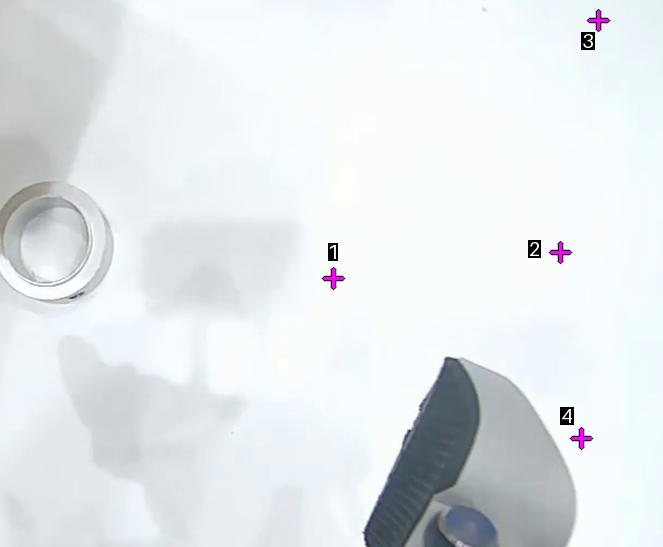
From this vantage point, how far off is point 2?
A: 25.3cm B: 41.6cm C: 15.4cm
A

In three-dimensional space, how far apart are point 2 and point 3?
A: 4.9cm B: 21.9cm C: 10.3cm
C

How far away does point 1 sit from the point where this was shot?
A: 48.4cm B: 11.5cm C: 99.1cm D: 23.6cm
D

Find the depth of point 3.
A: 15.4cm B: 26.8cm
B

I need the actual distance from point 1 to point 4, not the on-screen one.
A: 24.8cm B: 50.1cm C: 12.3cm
C

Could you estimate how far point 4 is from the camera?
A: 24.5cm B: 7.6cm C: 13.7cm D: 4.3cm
A

